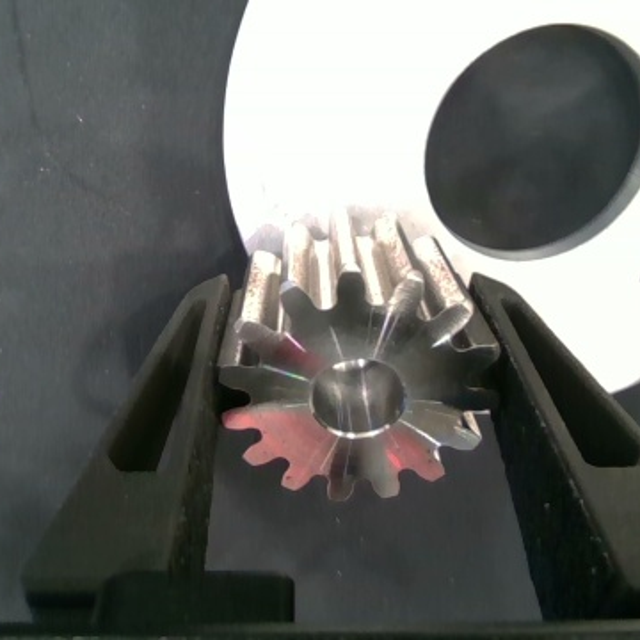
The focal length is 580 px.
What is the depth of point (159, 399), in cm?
9.2
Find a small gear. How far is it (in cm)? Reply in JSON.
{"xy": [363, 347], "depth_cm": 9.6}
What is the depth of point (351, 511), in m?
0.182
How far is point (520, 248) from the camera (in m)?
0.140
